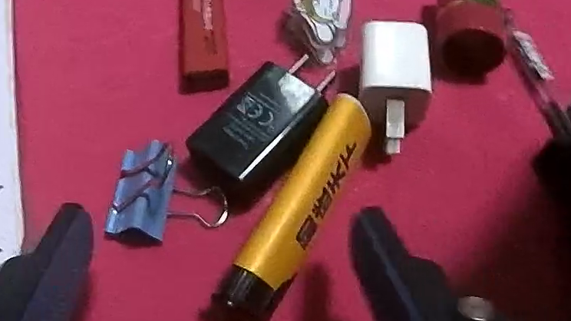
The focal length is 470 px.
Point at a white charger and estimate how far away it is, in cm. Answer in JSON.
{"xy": [394, 72], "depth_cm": 15.2}
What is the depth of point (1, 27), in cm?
22.4
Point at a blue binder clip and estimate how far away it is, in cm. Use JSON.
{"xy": [145, 193], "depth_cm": 15.1}
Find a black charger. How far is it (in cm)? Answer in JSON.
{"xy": [258, 127], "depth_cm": 15.4}
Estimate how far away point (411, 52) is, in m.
0.16
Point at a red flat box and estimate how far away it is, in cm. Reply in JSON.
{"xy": [203, 18], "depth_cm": 19.6}
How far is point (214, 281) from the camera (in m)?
0.15
